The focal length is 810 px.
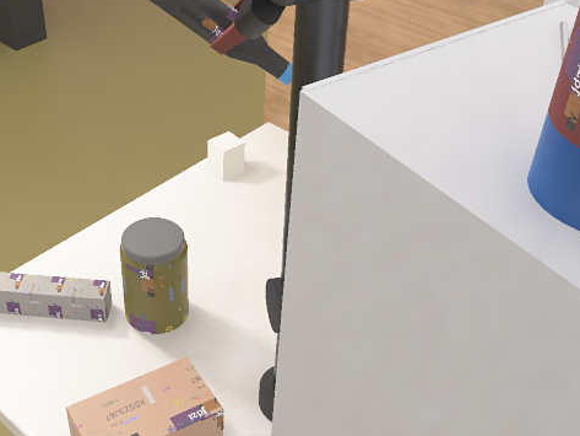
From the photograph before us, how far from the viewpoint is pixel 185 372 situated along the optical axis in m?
0.98

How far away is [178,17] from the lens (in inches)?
43.81

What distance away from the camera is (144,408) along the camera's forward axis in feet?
3.06

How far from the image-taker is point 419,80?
501 millimetres

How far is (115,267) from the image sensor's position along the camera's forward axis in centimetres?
120.5

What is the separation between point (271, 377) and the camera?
1.02m

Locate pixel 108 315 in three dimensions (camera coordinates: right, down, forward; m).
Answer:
(-0.255, 0.136, 1.125)

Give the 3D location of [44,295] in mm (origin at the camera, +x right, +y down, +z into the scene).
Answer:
(-336, 106, 1087)

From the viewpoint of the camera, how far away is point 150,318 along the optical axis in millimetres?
1079

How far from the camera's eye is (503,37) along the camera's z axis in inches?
21.72

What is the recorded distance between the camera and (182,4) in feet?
3.59

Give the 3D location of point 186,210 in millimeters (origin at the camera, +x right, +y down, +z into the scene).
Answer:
(-169, -12, 1322)

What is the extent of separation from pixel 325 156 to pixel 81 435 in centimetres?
56.0
